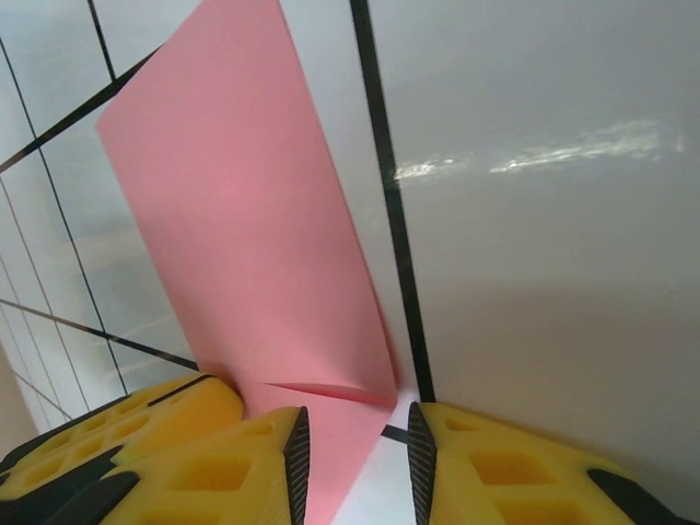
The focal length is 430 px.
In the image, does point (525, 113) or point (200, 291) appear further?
point (200, 291)

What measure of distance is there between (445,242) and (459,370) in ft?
0.084

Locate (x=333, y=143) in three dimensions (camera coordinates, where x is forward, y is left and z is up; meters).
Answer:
(0.086, 0.003, 0.025)

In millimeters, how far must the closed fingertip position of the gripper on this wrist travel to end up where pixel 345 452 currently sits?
28

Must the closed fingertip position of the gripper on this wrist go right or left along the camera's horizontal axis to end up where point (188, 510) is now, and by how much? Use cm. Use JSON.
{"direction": "left", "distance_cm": 2.4}

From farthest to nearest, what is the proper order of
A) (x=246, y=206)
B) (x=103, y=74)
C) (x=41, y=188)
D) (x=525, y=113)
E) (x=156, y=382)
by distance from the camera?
(x=41, y=188)
(x=156, y=382)
(x=103, y=74)
(x=246, y=206)
(x=525, y=113)

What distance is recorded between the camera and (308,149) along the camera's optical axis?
9.1 cm

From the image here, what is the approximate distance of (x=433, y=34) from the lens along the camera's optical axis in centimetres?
6.6

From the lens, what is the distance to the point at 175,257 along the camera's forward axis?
0.146 metres

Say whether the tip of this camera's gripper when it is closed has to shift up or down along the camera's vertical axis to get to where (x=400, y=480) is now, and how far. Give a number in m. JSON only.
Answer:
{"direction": "down", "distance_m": 0.018}

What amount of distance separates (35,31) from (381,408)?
7.41 inches

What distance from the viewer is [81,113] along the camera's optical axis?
160mm

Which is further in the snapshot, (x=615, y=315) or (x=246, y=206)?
(x=246, y=206)

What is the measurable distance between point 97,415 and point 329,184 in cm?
12.0

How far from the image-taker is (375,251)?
0.087 meters

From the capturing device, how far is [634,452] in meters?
0.066

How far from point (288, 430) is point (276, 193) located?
0.053 meters

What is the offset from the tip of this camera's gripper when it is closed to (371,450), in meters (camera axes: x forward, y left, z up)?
(0.016, -0.003, -0.012)

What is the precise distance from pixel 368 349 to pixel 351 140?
0.046m

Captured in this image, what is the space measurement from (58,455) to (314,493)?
0.253 feet

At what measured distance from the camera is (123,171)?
0.152 metres

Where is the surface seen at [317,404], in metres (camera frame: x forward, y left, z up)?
(0.118, 0.009, -0.037)

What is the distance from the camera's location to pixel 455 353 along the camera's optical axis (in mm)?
82

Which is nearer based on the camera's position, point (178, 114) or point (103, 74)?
point (178, 114)

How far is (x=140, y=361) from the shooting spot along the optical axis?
20.3 centimetres

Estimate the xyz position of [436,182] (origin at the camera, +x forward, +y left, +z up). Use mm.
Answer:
(74, -15, 15)

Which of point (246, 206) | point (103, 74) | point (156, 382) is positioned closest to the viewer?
point (246, 206)
